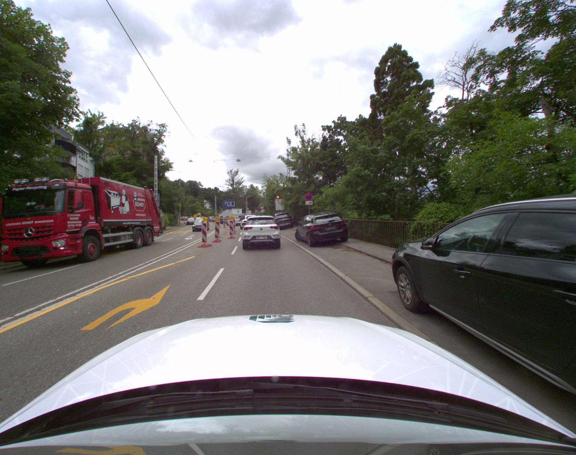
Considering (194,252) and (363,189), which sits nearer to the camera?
(194,252)

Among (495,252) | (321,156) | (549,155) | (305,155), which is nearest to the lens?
(495,252)

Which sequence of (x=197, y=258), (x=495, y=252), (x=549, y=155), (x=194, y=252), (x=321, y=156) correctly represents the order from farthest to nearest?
(x=321, y=156) > (x=194, y=252) > (x=197, y=258) > (x=549, y=155) > (x=495, y=252)

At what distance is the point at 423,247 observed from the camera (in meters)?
3.45

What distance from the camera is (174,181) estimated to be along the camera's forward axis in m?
51.1

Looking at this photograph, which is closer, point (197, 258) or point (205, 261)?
point (205, 261)

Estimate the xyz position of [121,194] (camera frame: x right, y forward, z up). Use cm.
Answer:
(-837, 1288, 163)

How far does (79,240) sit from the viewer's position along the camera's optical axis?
383 inches

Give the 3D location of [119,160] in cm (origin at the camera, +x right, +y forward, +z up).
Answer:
(-3001, 4531, 1170)

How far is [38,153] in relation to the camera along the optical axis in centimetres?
1193

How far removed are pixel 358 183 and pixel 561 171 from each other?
395 inches

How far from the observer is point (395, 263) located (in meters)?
4.60

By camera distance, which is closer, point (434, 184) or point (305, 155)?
point (434, 184)

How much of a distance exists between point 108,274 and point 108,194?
6029 mm

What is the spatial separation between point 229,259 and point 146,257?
3.96 meters

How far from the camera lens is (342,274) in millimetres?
6612

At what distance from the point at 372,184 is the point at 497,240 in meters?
14.2

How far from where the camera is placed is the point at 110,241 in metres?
11.7

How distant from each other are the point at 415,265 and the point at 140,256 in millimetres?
10807

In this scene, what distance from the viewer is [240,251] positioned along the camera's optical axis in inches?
451

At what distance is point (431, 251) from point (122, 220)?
542 inches

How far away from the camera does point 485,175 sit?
8.75 meters

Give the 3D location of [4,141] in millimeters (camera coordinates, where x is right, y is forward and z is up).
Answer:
(-12249, 10565, 3656)
